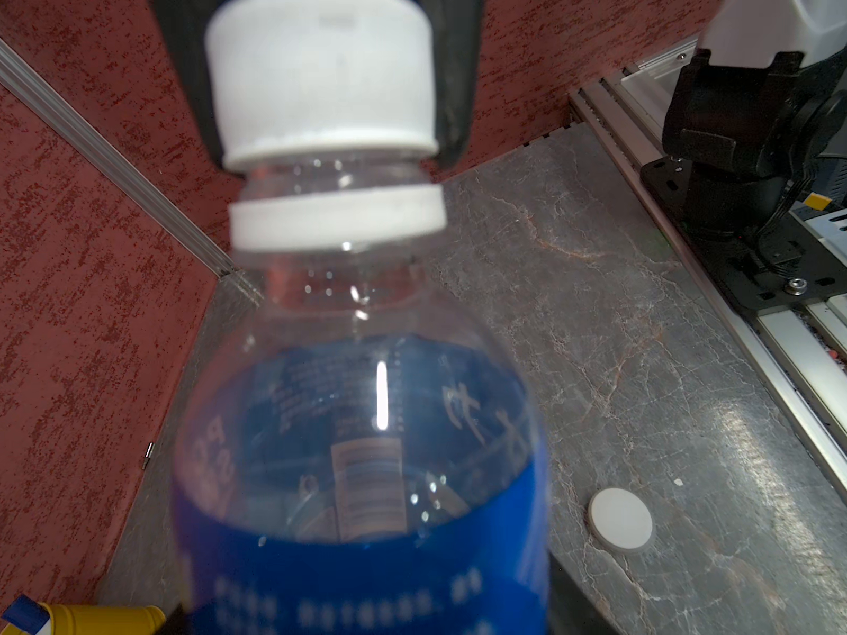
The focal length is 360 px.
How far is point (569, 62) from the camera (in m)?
0.527
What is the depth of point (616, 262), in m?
0.374
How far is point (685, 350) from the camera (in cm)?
30.2
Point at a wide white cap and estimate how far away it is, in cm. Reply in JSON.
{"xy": [321, 69], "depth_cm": 4.3}
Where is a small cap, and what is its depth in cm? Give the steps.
Location: (617, 512)
Edges: (598, 538), (643, 503)
Size in the image = √((643 − 598)² + (538 − 503)²) = 57 px
Physical size ≈ 4.0 cm
Distance = focal length × physical size / size in the image = 360 × 4.0 / 57 = 25.3 cm
